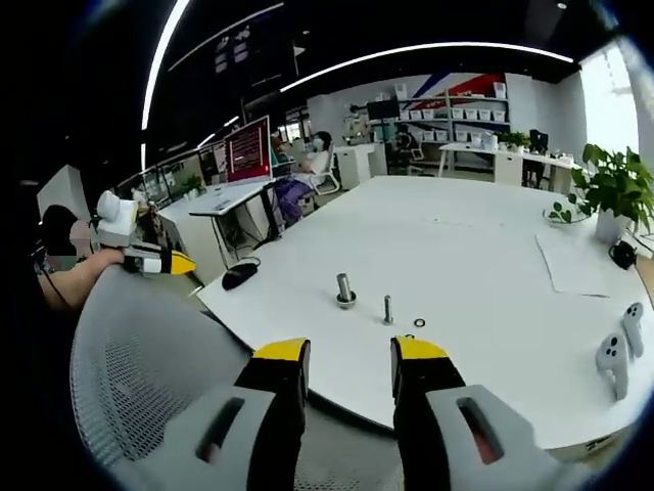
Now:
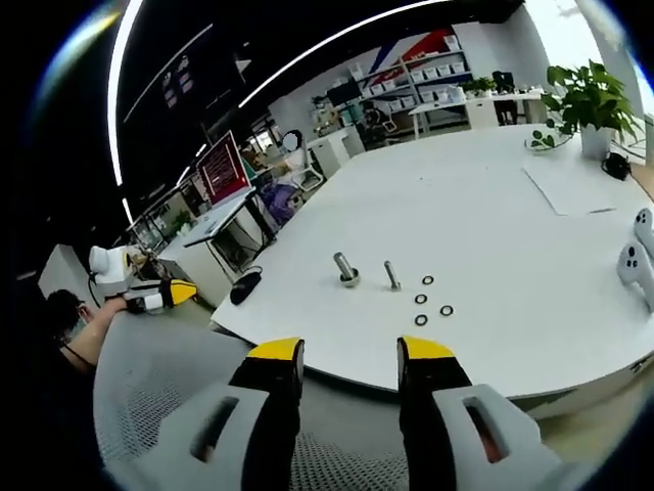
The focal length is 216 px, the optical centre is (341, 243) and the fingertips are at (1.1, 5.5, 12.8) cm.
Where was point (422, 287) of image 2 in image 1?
[413, 328]
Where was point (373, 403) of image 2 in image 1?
[356, 430]
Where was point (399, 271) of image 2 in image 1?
[394, 307]
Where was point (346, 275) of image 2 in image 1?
[344, 296]
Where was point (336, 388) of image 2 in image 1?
[319, 409]
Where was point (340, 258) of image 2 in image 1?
[343, 279]
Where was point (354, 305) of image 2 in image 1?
[346, 327]
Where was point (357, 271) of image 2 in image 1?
[354, 295]
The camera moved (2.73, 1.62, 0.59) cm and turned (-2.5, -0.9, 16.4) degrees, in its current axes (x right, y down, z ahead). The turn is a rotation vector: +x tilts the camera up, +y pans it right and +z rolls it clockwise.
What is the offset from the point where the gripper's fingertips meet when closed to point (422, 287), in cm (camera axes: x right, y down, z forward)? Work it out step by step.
In image 1: (413, 328)
Lens distortion: too large to triangulate
Estimated depth ≈ 32.1 cm
Right of the camera ≈ 12.9 cm
Down from the camera ≈ 7.0 cm
Offset = (right, down, depth) - fingertips = (12.9, 7.0, 32.1) - (1.1, 5.5, 12.8) = (11.8, 1.5, 19.3) cm
Between the fingers? no
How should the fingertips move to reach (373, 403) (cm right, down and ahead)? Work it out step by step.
In image 1: (356, 430)
Lens distortion: too large to triangulate
Estimated depth ≈ 21.4 cm
Right of the camera ≈ 4.0 cm
Down from the camera ≈ 20.0 cm
Offset = (right, down, depth) - fingertips = (4.0, 20.0, 21.4) - (1.1, 5.5, 12.8) = (2.9, 14.5, 8.6) cm
Between the fingers? no
